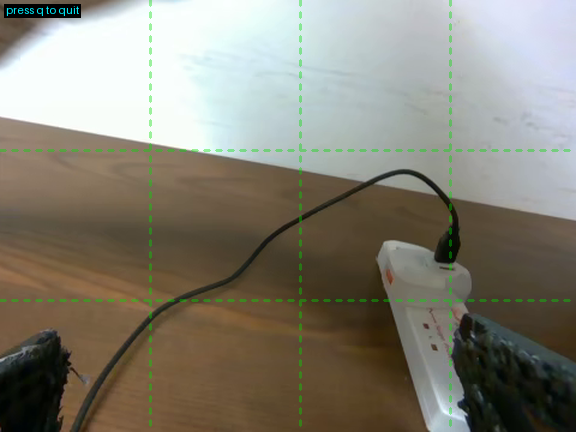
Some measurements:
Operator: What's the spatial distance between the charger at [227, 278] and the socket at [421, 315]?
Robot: ~17.3 cm
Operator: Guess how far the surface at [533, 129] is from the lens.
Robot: ~58.7 cm
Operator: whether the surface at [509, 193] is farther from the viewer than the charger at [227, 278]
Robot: yes
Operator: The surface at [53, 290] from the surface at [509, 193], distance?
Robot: ~63.6 cm
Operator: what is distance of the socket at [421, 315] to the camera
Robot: ~34.3 cm
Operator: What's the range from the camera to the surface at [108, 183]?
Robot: ~47.8 cm
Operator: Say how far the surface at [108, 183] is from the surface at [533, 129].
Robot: ~59.2 cm
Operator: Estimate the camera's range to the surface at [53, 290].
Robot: ~30.8 cm
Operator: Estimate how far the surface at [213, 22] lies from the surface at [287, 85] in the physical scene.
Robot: ~13.3 cm
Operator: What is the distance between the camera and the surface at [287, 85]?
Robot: ~56.2 cm
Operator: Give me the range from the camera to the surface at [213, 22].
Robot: ~52.4 cm
